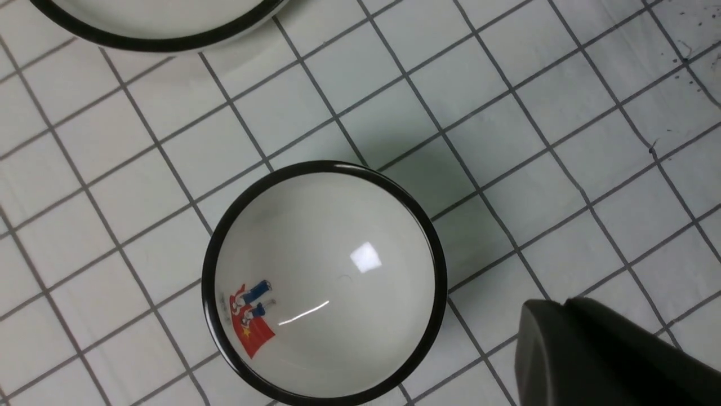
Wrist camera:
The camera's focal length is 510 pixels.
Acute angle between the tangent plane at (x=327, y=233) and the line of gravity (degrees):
62
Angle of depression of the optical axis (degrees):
85
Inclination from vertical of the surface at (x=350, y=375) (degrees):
19
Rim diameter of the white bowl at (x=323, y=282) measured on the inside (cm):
10.5
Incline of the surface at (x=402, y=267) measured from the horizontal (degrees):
55
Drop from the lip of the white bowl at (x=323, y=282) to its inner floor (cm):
4.5
